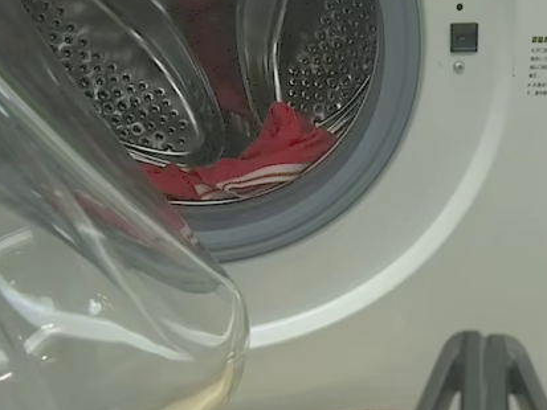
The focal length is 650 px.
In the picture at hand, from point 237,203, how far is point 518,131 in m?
0.229

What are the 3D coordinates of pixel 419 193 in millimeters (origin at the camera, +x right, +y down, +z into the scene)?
(111, -9, 503)

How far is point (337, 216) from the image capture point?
0.509 m

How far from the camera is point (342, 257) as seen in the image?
0.529 meters

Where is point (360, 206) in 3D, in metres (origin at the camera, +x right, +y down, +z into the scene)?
(0.066, 0.002, 0.510)

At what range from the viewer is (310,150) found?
1.811 feet

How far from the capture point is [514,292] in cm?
54.0

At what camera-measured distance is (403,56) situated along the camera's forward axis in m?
0.448

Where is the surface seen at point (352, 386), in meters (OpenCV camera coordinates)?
(0.068, 0.162, 0.577)

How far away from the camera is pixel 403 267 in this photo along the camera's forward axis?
0.524 metres

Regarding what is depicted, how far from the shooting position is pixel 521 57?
1.429 feet

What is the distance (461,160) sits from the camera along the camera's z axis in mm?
489

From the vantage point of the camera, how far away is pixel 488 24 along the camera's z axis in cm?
43.9
